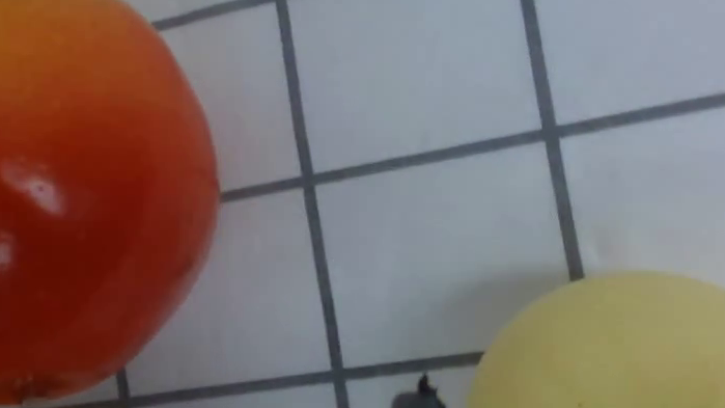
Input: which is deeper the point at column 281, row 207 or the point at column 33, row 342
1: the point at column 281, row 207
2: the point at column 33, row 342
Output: 1
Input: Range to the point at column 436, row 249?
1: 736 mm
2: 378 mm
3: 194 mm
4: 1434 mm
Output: 3
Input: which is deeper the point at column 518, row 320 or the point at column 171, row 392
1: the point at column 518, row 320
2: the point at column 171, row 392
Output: 2
